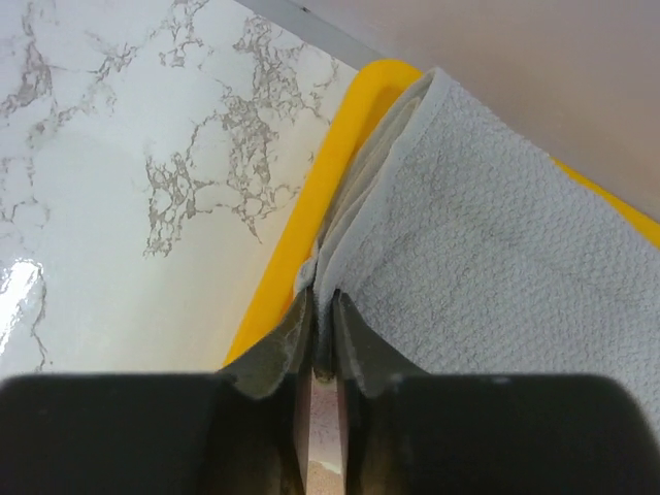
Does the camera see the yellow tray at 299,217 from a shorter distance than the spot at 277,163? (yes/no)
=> yes
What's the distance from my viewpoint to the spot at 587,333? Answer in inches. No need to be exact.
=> 7 inches
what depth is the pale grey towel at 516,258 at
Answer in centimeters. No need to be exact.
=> 18 centimeters
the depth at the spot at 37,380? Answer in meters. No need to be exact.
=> 0.03 meters
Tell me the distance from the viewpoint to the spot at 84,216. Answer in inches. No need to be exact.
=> 7 inches
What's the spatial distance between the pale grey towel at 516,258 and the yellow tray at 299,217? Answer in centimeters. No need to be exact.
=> 10 centimeters
